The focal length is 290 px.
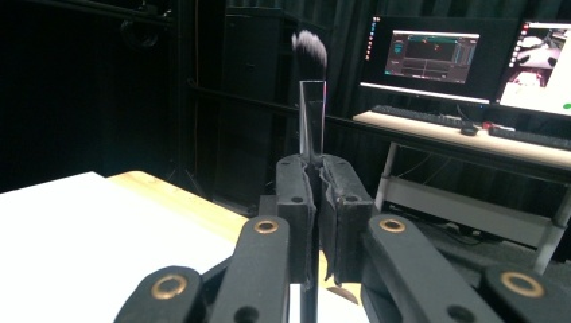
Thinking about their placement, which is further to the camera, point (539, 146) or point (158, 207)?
point (539, 146)

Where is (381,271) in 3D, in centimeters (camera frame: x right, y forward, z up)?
(2.0, 6.2, -2.3)

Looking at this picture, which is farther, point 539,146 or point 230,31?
point 230,31

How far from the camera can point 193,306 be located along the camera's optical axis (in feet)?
0.160

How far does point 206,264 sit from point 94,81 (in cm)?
111.4

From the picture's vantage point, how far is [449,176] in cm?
162.4

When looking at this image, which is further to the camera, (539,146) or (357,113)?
(357,113)

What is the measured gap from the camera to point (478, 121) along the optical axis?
1360 millimetres

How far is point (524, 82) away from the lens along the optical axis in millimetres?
1209

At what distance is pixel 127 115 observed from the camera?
4.300 feet

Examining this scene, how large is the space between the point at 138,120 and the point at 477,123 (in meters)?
1.570

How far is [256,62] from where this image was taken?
4.903ft

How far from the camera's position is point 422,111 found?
1.495 metres

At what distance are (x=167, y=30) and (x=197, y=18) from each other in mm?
147

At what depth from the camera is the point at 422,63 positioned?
54.06 inches

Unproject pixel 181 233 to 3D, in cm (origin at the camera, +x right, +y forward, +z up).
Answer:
(-16.0, 44.9, -11.1)

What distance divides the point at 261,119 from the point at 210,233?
115.6cm

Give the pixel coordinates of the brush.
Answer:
(311, 101)
